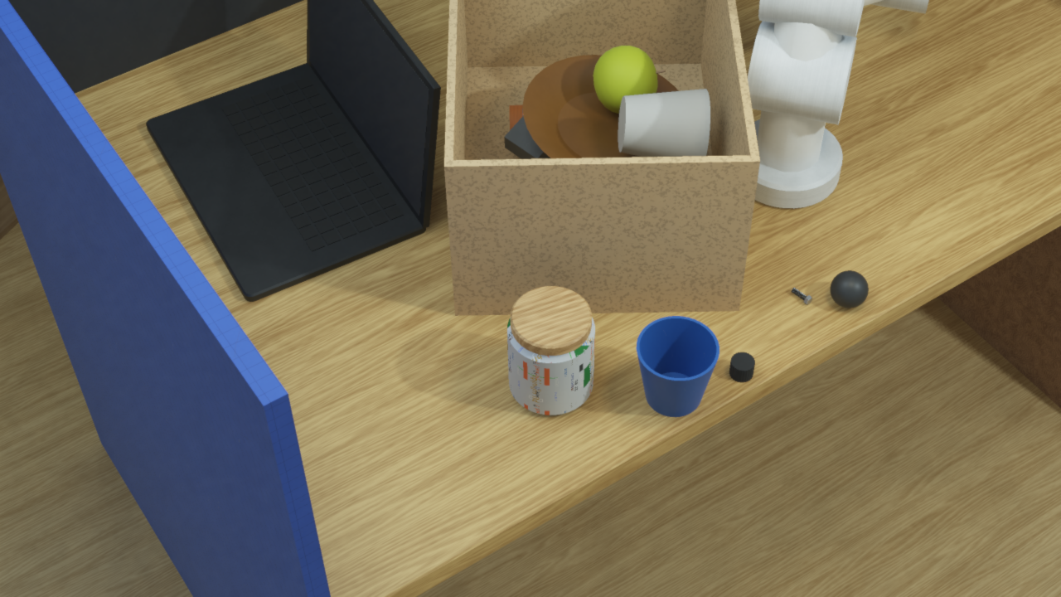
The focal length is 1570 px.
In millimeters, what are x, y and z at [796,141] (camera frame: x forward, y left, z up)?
(1709, -290, 171)

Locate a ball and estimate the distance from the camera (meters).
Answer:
(849,288), 1.632 meters

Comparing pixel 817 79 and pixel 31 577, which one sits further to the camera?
pixel 31 577

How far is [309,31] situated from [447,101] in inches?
15.06

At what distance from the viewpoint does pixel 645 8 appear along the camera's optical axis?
1.848 metres

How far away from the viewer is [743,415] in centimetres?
238.6

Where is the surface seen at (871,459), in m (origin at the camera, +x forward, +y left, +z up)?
(2.331, -0.505, -0.239)

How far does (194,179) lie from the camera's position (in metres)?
1.780

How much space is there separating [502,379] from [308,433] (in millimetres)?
203

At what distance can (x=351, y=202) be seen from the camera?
68.97 inches

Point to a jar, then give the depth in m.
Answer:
(550,350), 1.494 m

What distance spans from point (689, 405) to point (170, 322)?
0.520 m

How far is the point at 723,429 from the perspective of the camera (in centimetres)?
237.0

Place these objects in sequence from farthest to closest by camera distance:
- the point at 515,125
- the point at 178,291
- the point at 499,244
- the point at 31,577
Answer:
the point at 31,577 > the point at 515,125 > the point at 499,244 > the point at 178,291

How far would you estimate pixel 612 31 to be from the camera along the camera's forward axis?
1874 millimetres

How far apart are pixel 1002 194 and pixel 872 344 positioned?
73.1 cm

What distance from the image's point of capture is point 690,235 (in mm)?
1570

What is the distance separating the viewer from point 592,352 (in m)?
1.536

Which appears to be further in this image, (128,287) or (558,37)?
(558,37)
